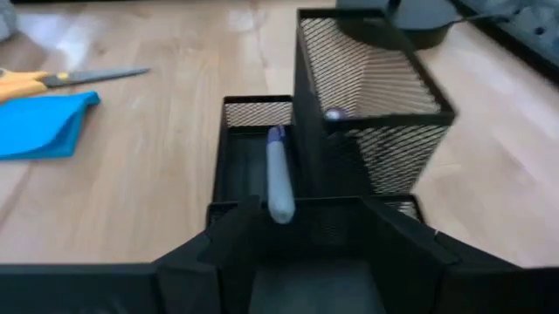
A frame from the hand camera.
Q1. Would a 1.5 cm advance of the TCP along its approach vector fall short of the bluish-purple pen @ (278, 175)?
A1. yep

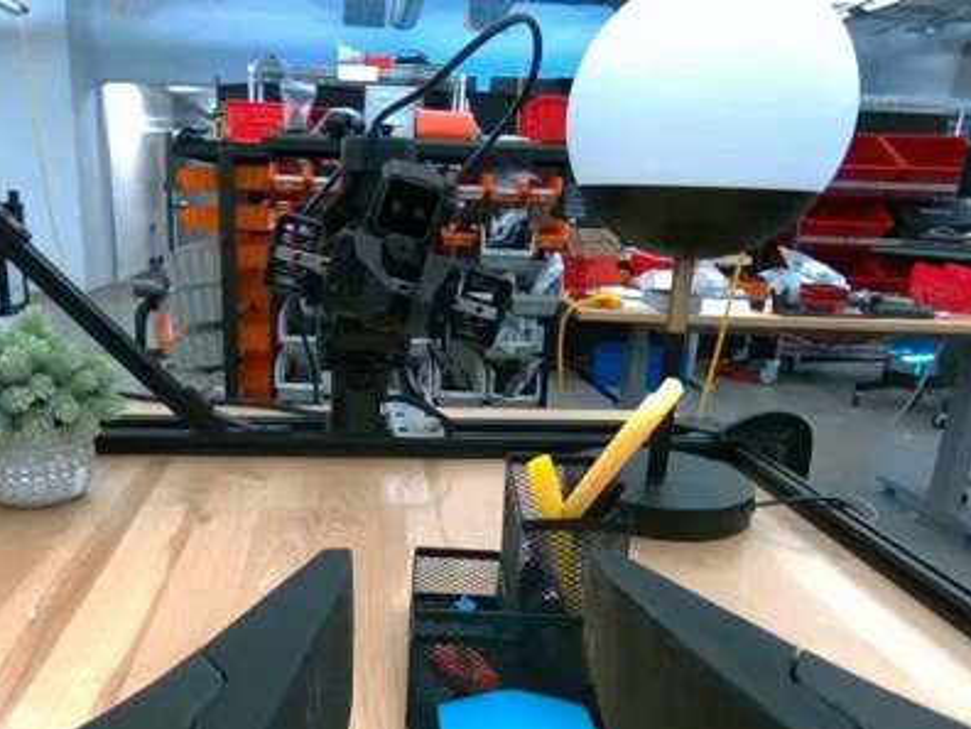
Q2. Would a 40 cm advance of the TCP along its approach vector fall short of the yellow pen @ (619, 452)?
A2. nope

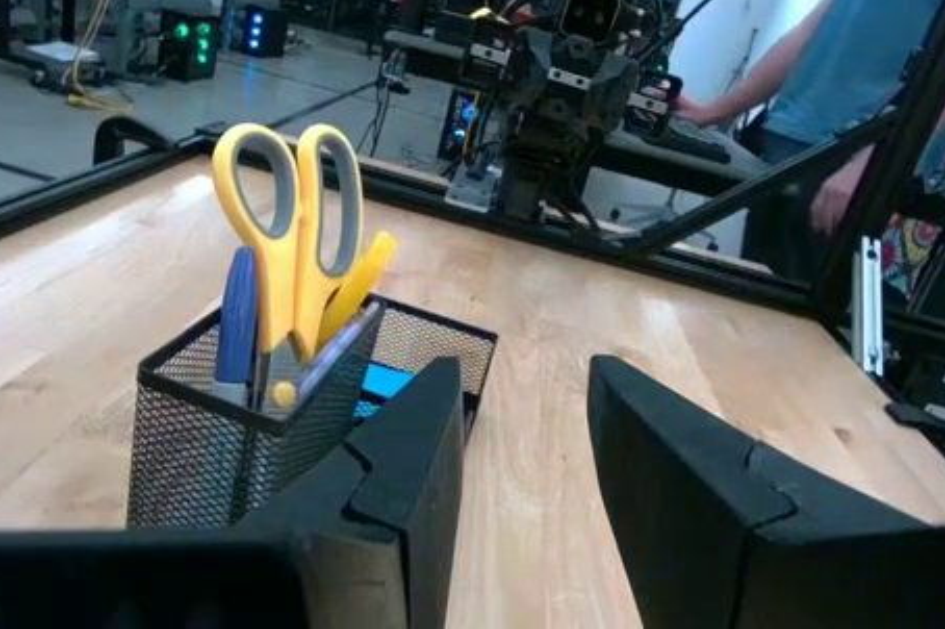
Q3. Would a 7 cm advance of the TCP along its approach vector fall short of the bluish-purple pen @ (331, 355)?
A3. yep

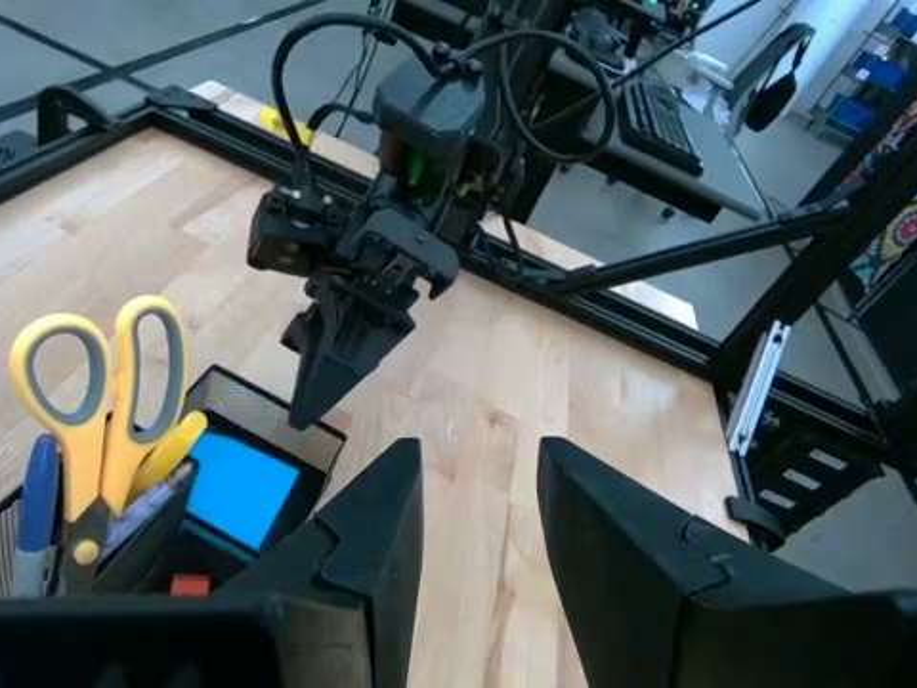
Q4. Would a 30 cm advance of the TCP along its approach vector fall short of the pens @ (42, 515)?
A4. nope

